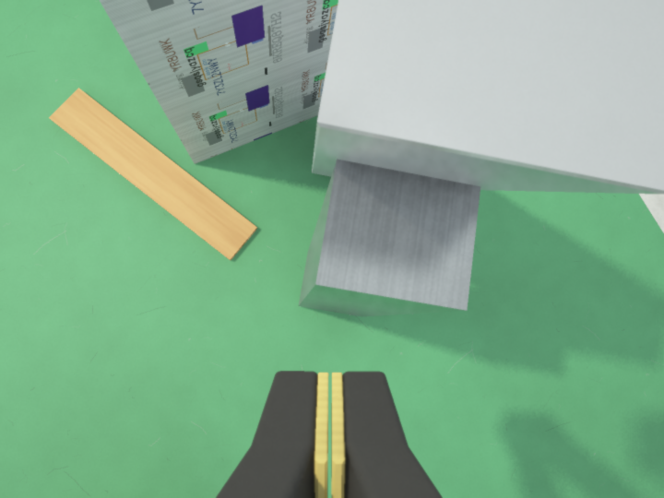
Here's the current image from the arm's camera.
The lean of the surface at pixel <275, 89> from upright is 0 deg.
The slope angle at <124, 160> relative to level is 0 deg.
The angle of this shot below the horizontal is 79 deg.
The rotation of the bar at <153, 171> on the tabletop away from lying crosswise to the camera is 38 deg.
